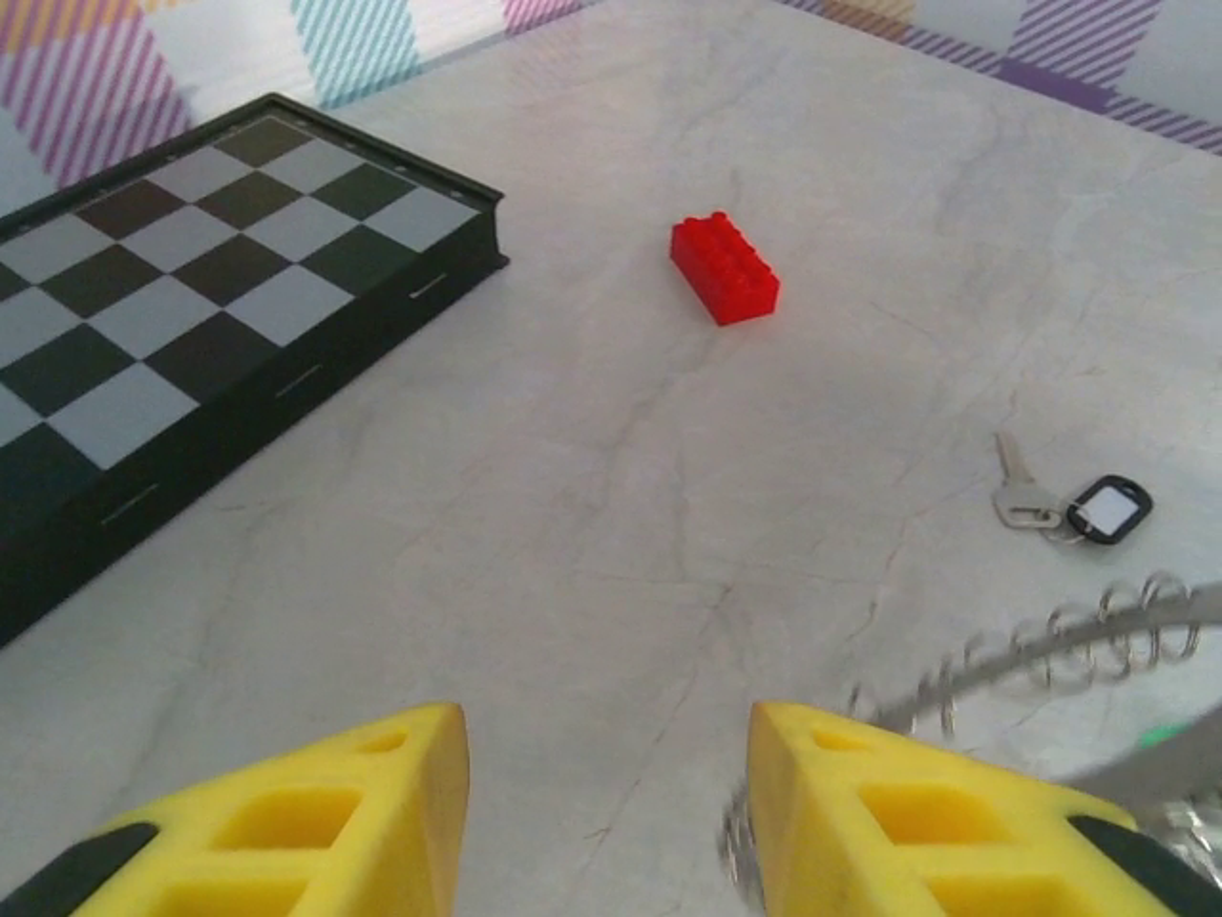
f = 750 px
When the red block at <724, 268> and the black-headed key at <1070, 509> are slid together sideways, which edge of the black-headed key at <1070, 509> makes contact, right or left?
left
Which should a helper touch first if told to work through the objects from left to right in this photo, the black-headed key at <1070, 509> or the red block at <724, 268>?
the red block
